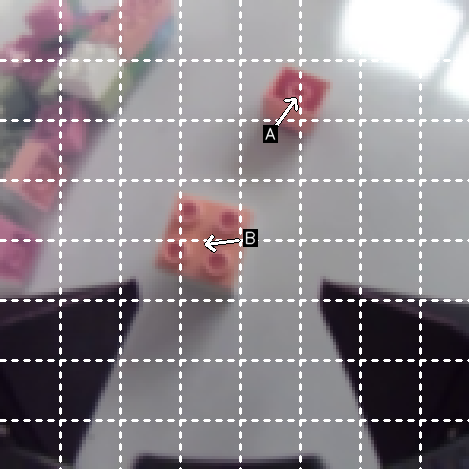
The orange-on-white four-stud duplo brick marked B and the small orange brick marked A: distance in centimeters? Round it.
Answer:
10 cm
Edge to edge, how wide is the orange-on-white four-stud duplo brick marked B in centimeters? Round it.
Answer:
3 cm
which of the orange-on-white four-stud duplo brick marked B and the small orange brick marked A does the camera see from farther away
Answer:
The small orange brick
